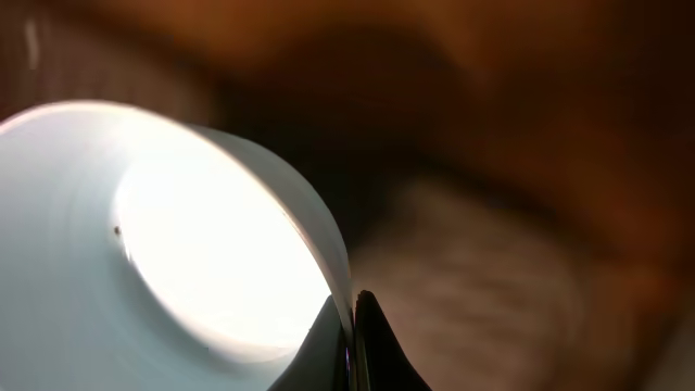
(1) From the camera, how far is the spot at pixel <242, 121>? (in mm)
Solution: roughly 178mm
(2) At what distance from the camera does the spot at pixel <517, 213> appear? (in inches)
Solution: roughly 6.3in
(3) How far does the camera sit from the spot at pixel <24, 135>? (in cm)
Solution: roughly 11.6cm
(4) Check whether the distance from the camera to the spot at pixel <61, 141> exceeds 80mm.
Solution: yes
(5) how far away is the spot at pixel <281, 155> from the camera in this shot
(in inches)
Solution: roughly 6.9in
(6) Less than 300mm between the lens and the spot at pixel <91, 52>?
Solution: yes
